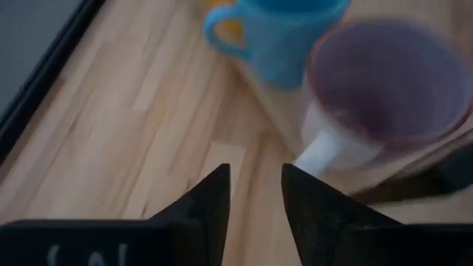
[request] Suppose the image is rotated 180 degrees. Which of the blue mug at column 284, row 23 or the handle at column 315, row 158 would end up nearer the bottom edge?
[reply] The blue mug
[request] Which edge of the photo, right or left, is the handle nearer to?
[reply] Right
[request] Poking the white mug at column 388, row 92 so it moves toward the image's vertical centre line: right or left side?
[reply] Right
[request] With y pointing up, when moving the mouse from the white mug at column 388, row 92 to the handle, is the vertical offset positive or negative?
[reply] Negative
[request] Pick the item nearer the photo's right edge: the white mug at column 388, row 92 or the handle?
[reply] The white mug
